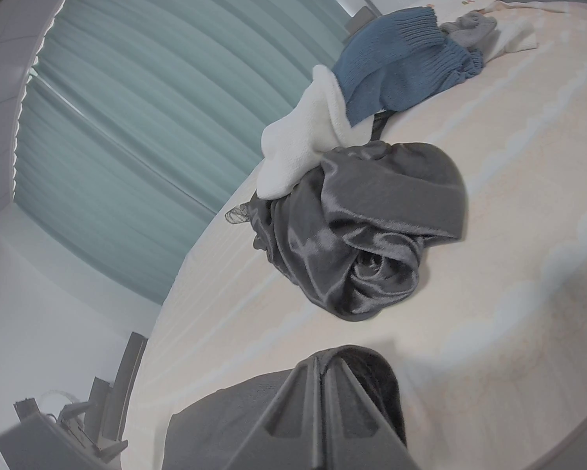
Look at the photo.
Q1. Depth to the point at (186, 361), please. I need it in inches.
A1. 12.1

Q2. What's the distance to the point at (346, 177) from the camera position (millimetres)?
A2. 125

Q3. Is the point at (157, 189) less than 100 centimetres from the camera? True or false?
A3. false

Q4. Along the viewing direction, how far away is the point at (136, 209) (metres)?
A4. 1.568

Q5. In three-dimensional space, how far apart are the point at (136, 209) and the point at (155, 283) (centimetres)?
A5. 93.2

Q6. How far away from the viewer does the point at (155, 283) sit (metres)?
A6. 2.062

